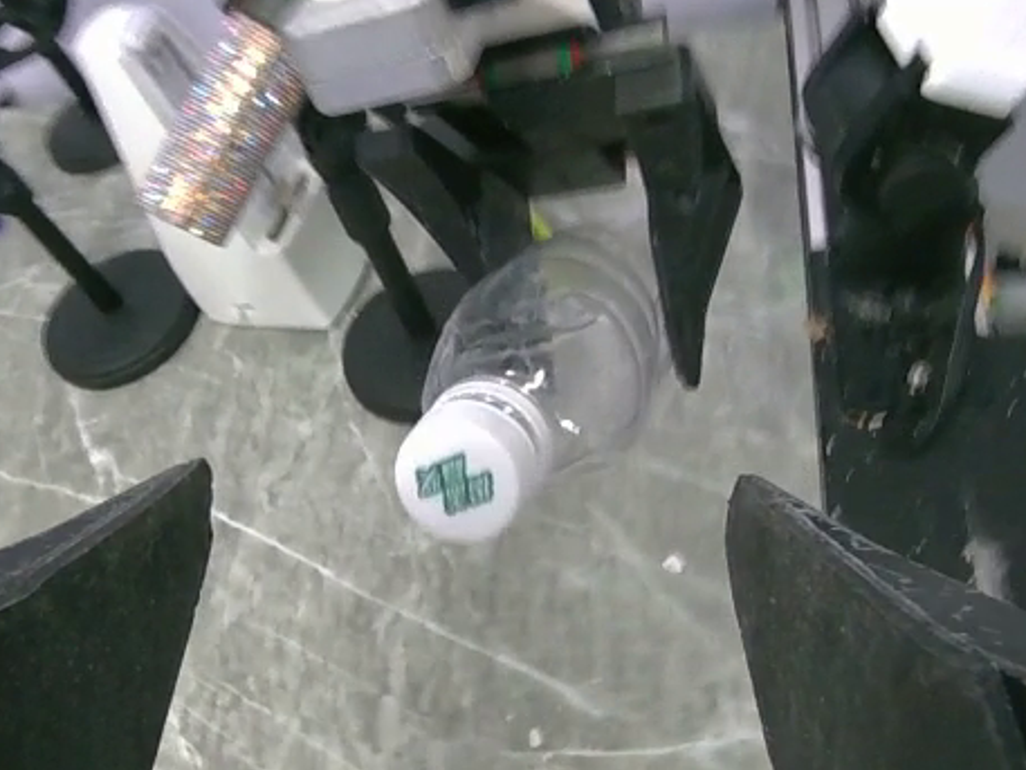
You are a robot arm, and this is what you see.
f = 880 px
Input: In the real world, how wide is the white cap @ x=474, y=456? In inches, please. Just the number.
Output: 1.1
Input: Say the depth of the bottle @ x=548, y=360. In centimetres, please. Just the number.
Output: 21.1
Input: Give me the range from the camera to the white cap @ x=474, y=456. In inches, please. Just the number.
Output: 7.4
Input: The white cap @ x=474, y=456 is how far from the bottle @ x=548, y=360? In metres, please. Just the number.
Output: 0.037
